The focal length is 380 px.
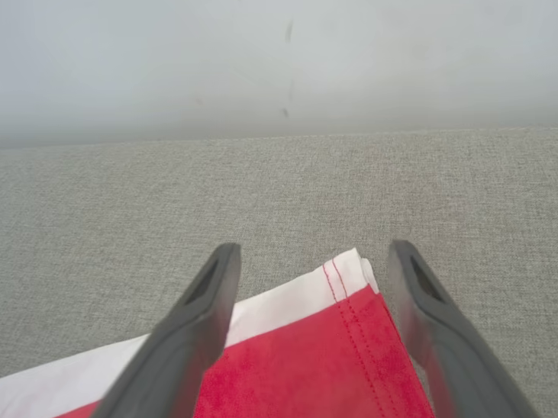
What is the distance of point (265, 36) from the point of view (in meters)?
0.36

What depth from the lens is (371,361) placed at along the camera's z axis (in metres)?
0.15

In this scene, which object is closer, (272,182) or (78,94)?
(272,182)

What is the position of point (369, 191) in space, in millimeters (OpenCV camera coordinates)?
(53, -11, 211)

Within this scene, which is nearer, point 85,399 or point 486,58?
point 85,399

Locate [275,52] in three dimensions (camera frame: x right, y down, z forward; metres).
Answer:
(-0.001, -0.151, 0.373)

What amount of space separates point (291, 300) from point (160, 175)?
14.0cm

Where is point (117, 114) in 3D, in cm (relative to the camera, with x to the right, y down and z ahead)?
(-19.5, -11.6, 49.6)

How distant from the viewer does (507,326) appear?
0.15 metres

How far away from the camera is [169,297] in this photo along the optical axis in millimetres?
205

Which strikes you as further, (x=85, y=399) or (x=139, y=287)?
(x=139, y=287)

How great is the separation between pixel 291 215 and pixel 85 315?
127mm

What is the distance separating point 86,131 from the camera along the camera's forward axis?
0.54 m

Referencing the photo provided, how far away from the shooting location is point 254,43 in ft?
1.22

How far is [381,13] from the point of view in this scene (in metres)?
0.32

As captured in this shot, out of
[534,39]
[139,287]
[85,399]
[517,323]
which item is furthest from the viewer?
[534,39]

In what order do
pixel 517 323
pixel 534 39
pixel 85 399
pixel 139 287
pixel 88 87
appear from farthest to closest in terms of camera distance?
1. pixel 88 87
2. pixel 534 39
3. pixel 139 287
4. pixel 85 399
5. pixel 517 323

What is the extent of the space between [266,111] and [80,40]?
0.650ft

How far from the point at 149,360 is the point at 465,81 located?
0.37 m

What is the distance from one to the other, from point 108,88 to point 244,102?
16.2cm

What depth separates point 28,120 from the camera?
550mm

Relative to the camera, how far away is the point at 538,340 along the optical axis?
0.454 ft

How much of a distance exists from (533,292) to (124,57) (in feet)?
1.42
